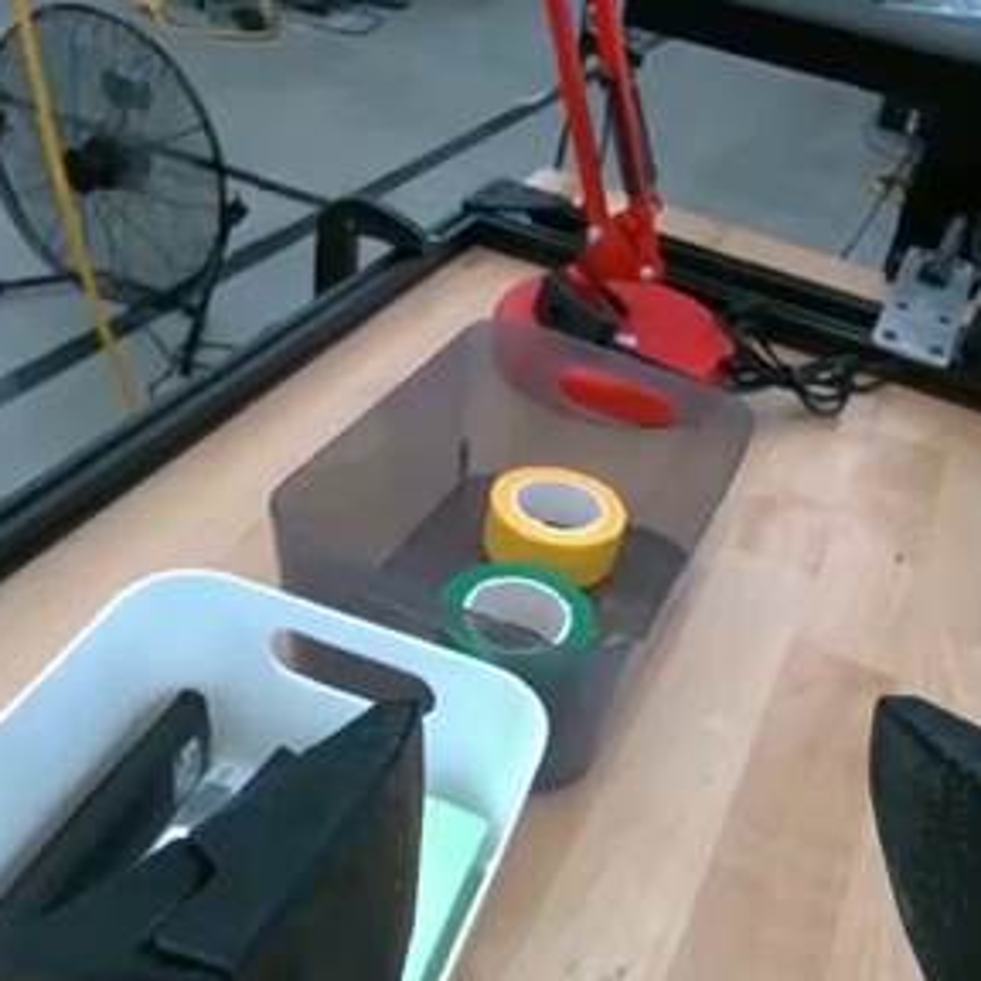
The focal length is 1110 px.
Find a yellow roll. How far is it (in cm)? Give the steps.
Position in the image: (556, 516)
Endpoints: (488, 502), (622, 541)
Size in pixels = √((622 − 488)² + (541 − 502)²) = 140 px
Real size ≈ 6.1 cm
Distance from the camera = focal length × real size ÷ size in pixels = 1110 × 6.1 ÷ 140 = 48.4 cm
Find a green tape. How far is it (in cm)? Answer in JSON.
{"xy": [556, 601], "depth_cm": 44.1}
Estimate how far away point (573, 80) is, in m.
0.59
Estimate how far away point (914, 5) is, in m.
0.94
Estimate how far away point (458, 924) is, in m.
0.29
